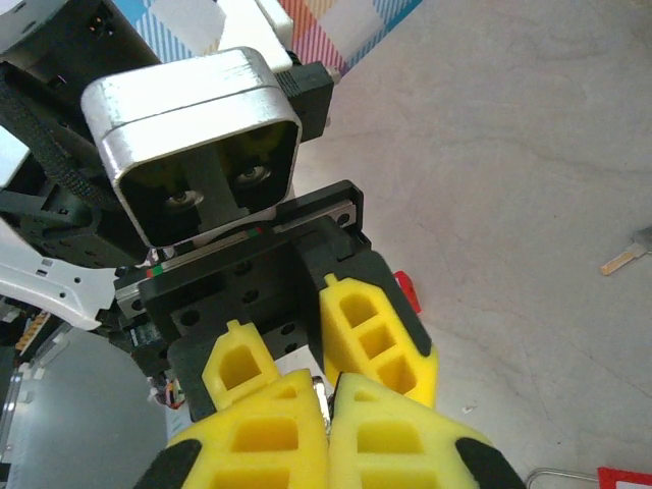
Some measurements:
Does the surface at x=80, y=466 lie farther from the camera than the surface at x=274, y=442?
yep
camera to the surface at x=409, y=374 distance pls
11.7 centimeters
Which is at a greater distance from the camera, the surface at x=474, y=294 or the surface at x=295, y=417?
the surface at x=474, y=294
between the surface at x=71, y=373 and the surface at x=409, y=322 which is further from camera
the surface at x=71, y=373
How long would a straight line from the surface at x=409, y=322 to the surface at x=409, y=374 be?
1.6 centimeters
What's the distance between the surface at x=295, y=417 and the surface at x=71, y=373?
80.3 centimeters
